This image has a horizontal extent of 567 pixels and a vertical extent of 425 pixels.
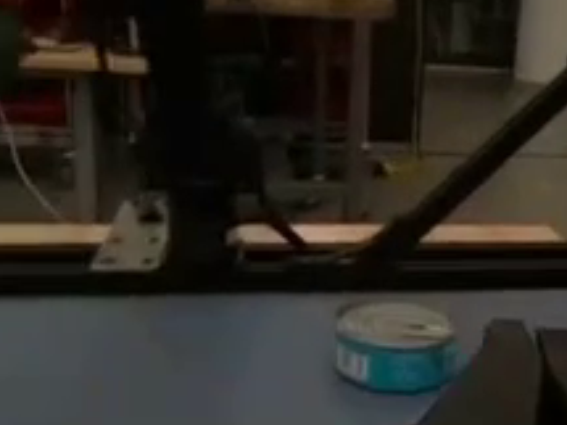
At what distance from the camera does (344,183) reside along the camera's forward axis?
10.797 ft

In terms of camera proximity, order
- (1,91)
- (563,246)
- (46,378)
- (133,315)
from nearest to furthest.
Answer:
(1,91) → (46,378) → (133,315) → (563,246)

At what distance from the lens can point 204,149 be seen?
2.209 ft

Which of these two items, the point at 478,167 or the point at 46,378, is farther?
the point at 478,167

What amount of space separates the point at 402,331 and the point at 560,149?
3826 millimetres

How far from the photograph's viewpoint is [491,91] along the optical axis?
5.134 metres

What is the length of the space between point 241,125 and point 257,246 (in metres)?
0.126

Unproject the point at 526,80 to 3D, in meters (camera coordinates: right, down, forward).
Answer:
(1.517, -0.833, 5.202)

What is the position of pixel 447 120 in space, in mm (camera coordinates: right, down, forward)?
(888, -502, 4577)

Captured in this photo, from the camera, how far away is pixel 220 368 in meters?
0.588

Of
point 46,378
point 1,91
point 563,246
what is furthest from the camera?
point 563,246

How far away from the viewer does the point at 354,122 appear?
2.965m

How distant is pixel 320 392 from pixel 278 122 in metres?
2.968

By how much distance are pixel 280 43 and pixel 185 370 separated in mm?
2924

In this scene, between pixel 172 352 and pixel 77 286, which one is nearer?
pixel 172 352

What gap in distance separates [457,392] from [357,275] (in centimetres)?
64.6

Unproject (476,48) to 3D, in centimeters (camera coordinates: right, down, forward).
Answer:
(118.4, -101.0, 516.2)

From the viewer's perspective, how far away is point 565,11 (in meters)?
5.043

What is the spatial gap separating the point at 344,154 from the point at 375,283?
2768mm

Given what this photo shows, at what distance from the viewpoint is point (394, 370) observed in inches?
21.49

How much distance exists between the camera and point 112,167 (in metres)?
3.432

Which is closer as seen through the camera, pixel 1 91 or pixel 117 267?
pixel 1 91

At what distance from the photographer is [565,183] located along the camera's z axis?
11.877 ft
